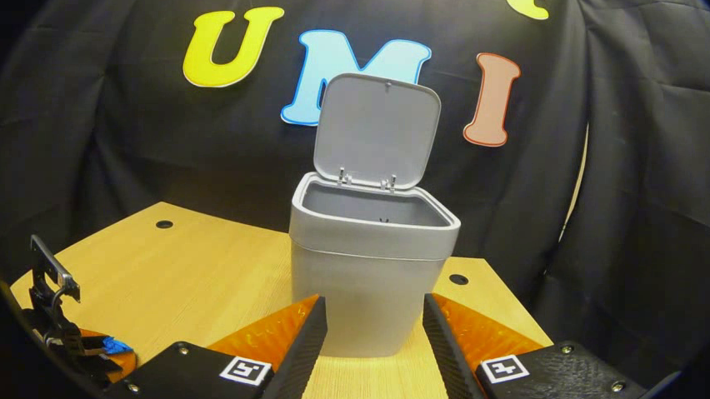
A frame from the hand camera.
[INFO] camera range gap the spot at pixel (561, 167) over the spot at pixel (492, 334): 53.6cm
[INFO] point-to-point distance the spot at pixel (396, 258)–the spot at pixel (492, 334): 19.5cm
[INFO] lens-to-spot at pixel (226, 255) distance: 57.5cm
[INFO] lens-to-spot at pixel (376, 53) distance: 56.4cm
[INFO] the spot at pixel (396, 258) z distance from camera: 28.5cm
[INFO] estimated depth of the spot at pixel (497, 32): 53.0cm
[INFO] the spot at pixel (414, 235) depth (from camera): 27.7cm
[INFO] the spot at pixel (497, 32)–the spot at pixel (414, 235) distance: 72.3cm
